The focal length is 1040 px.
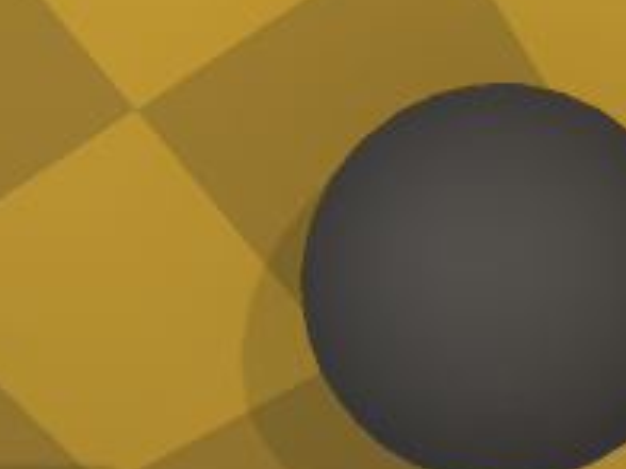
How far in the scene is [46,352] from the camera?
0.20 metres

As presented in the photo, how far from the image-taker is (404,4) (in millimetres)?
159

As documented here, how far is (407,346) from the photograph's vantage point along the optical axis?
0.12 meters

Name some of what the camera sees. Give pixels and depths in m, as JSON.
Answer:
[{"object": "ball", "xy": [503, 285], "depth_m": 0.119}]

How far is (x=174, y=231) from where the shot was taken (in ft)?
0.60

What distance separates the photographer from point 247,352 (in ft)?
0.63

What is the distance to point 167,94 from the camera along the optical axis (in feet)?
0.56
